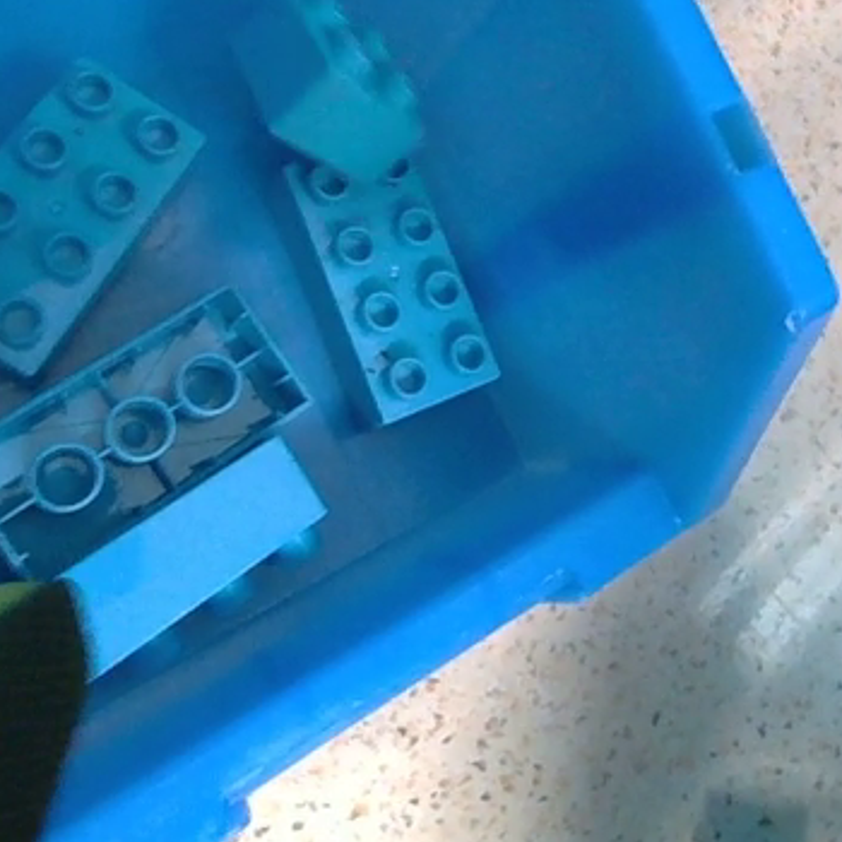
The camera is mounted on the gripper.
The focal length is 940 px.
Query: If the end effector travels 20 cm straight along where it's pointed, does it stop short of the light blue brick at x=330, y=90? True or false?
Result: false
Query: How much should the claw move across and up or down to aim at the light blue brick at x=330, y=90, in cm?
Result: left by 3.7, up by 2.3
